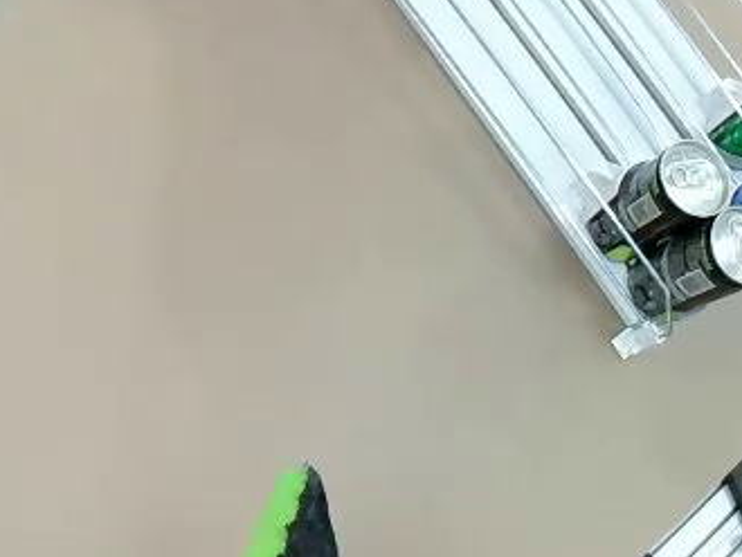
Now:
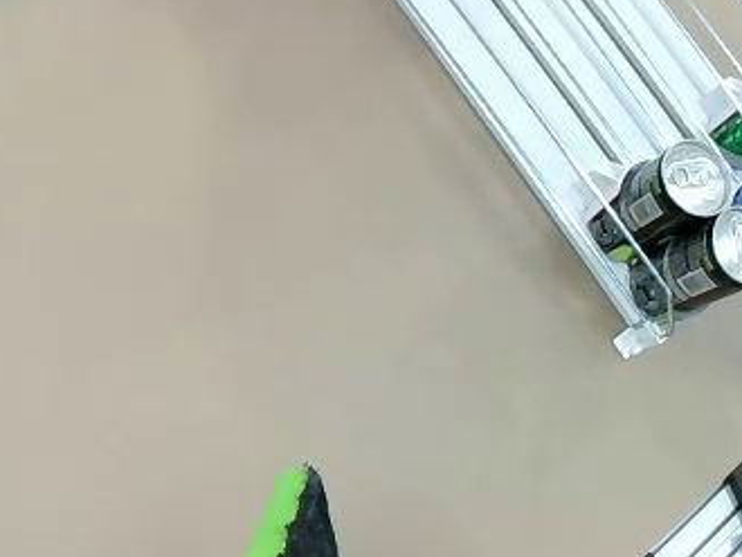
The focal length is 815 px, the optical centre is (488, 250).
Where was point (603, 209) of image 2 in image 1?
[602, 210]
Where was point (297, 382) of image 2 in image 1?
[296, 383]
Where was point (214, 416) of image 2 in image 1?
[213, 417]
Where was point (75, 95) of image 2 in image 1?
[74, 96]
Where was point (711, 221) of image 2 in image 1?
[709, 221]
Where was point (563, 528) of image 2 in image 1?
[561, 529]
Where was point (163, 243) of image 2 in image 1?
[161, 244]
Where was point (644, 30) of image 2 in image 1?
[642, 31]
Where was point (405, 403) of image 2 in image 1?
[404, 403]
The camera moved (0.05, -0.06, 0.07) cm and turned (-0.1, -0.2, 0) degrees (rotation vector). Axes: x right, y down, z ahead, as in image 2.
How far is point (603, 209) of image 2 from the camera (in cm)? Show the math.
Same point in image 1: (602, 210)
Lens distortion: small
With the camera's turn undone = (602, 210) rotated by (0.1, 0.2, 0) degrees = (605, 209)
Disparity in x = 605 − 603 = 2 px, too small to triangulate
Depth ≈ 57.8 cm
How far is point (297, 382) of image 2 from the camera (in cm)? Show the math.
Same point in image 1: (296, 383)
Lens distortion: small
With the camera's turn undone = (296, 383) rotated by (0.1, 0.2, 0) degrees = (299, 381)
Disparity in x = 299 − 297 = 2 px, too small to triangulate
Depth ≈ 51.2 cm
